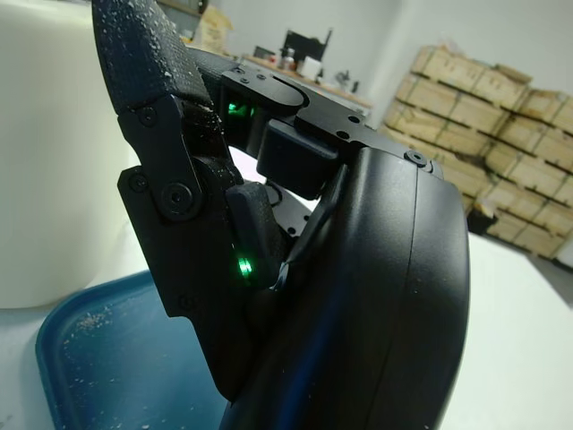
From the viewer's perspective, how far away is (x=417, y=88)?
288.5cm

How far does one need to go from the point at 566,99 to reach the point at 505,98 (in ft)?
1.712

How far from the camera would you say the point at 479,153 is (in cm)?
298.7

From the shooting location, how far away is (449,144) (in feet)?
9.909

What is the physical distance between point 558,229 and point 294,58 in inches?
149.41

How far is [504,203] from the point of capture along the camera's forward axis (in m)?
2.781

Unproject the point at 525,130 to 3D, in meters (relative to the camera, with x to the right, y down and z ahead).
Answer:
(2.439, -0.779, 2.572)

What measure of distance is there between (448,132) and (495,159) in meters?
0.549

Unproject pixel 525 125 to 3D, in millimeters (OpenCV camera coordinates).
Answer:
(2445, -825, 2577)

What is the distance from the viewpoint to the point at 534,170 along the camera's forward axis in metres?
2.567

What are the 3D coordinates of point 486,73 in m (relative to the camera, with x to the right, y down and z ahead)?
(2.121, -1.371, 2.664)

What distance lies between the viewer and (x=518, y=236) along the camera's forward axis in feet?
9.449

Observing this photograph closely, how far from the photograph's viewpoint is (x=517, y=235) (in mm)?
2874

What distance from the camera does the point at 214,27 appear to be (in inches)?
71.63

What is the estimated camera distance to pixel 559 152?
243.8 centimetres

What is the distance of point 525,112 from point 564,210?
1070 mm
